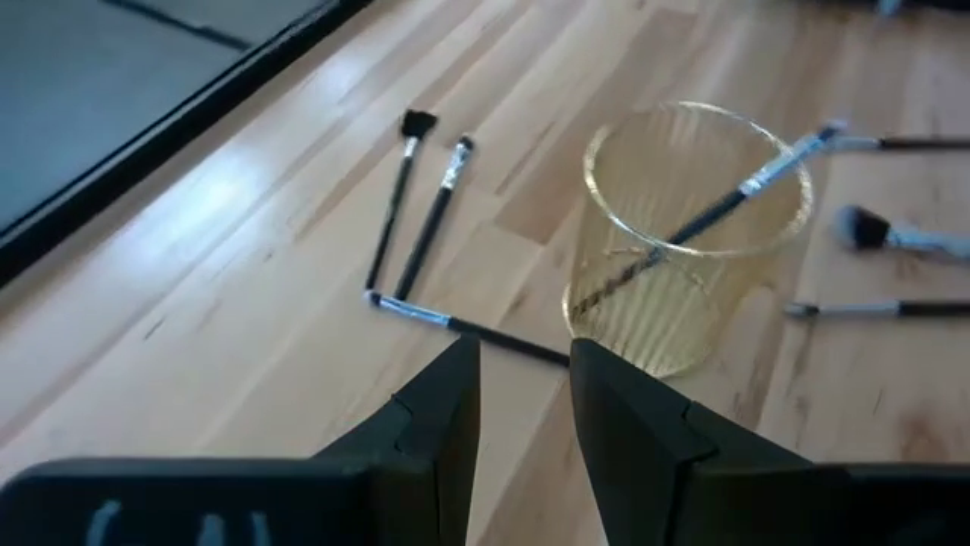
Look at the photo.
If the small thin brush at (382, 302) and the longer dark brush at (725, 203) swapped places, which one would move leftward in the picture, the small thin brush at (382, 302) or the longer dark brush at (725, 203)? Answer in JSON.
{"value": "the longer dark brush"}
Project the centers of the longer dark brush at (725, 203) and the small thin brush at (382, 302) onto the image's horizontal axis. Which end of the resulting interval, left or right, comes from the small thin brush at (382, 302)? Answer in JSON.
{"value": "left"}
